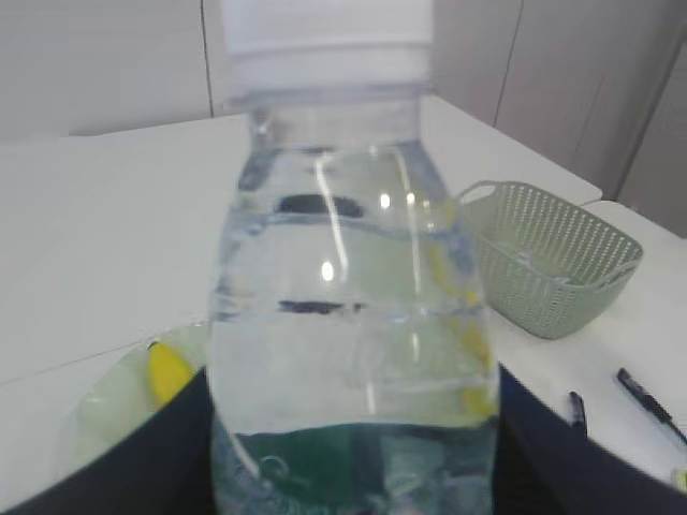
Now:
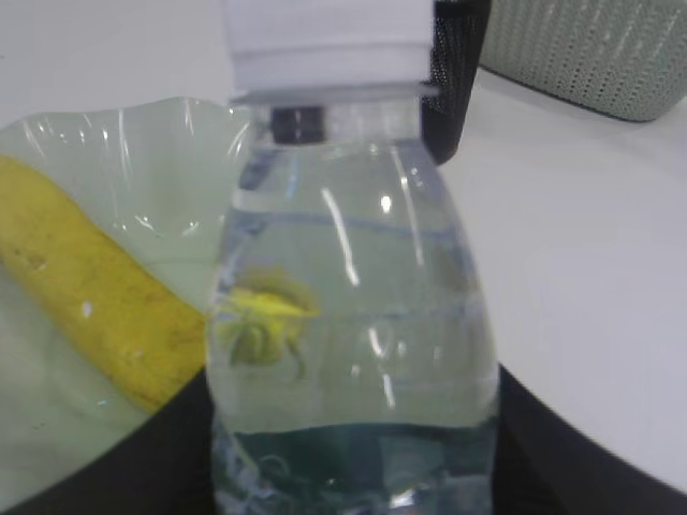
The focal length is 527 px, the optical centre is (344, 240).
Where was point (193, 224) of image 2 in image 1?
hidden
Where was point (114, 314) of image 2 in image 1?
hidden
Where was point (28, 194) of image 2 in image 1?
[168, 365]
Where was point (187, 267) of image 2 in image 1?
hidden
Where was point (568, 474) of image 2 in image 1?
on the gripper
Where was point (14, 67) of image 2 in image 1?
[176, 256]
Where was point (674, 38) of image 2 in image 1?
[550, 297]
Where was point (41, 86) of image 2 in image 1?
[188, 272]
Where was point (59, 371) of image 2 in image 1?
hidden
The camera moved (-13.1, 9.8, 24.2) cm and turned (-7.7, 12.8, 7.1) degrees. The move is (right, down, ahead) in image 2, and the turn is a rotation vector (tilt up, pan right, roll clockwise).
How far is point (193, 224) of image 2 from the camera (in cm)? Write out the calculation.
Same point in image 1: hidden, so can't triangulate
Estimated depth ≈ 27.7 cm
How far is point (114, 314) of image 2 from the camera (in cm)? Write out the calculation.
Same point in image 1: hidden, so can't triangulate
Estimated depth ≈ 19.8 cm
